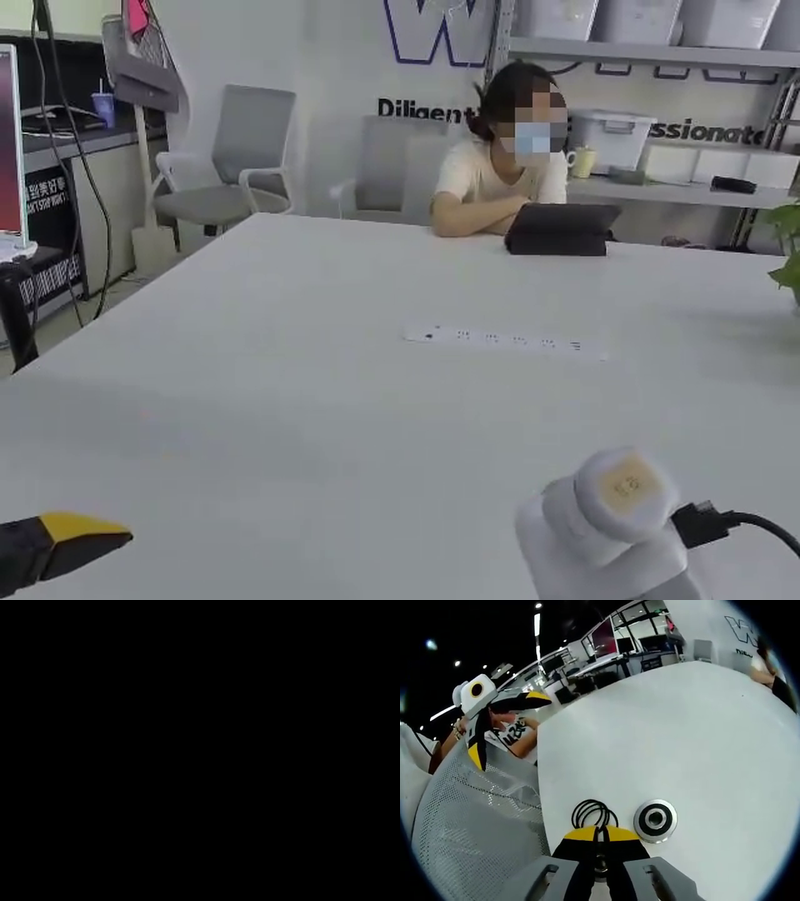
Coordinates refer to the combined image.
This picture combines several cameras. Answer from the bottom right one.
I want the one farther from the camera, the white table at (x=681, y=725) or the metal wheel at (x=655, y=820). Answer: white table
Which is at a greater distance from the camera, the spot at pixel (x=534, y=676) or the spot at pixel (x=532, y=729)? Answer: spot at pixel (x=534, y=676)
depth check: the spot at pixel (x=516, y=674) vs the spot at pixel (x=652, y=753), which is farther Answer: spot at pixel (x=516, y=674)
From this vantage point, how far off is the spot at pixel (x=711, y=738) (centimetres)? Number only. Answer: 15
Please estimate how far the white table at (x=681, y=725) lies from the spot at pixel (x=711, y=738). [centimetres] Number only. Answer: 6
In the actual world, the spot at pixel (x=534, y=676) is how far from the metal wheel at (x=655, y=820) (centimetres)? Number only. Answer: 561
